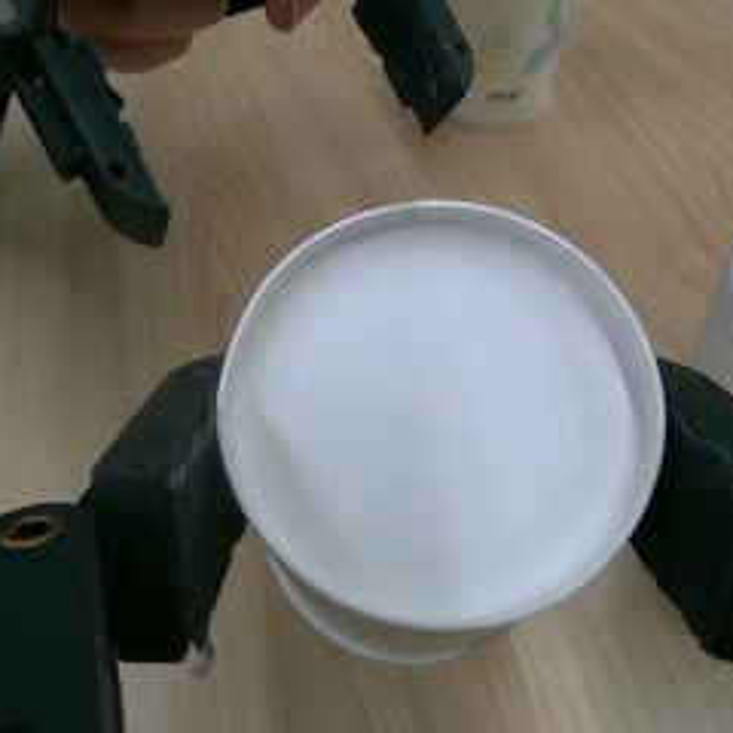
the paper cup at (441,392) how wide
A: 10.1 cm
B: 14.2 cm
C: 5.0 cm
D: 7.1 cm
=> C: 5.0 cm
Estimate depth: the paper cup at (441,392).
A: 5.3 cm
B: 7.8 cm
C: 11.7 cm
D: 17.4 cm
=> B: 7.8 cm
